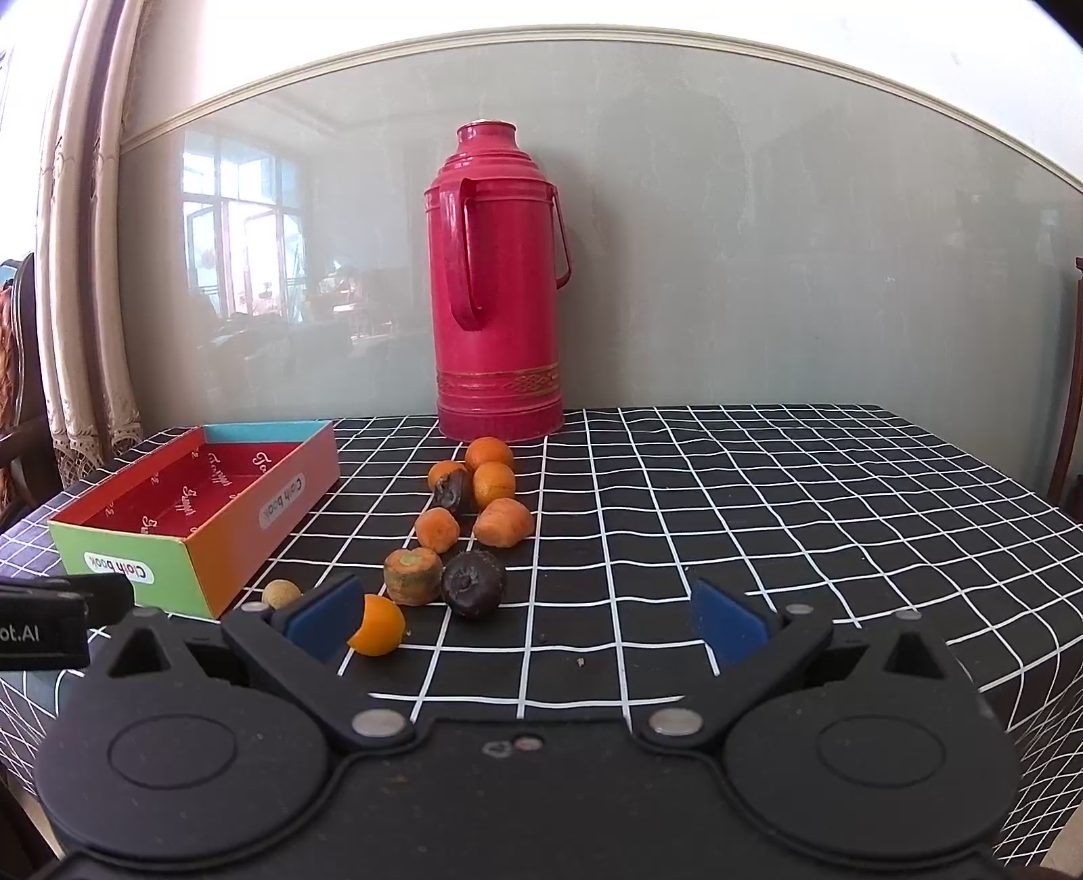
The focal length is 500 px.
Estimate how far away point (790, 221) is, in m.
0.581
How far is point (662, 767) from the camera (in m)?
0.048
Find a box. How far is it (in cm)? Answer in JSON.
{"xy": [186, 542], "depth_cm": 23.1}
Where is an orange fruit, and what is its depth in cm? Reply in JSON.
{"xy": [381, 631], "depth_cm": 22.8}
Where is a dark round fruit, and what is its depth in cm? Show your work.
Location: (475, 579)
Edge pixels: (473, 550), (473, 618)
Size in pixels = 618 - 550 = 68 px
Physical size: about 3.7 cm
Distance = focal length * physical size / size in pixels = 500 * 3.7 / 68 = 27.2 cm
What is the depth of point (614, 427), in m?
0.577
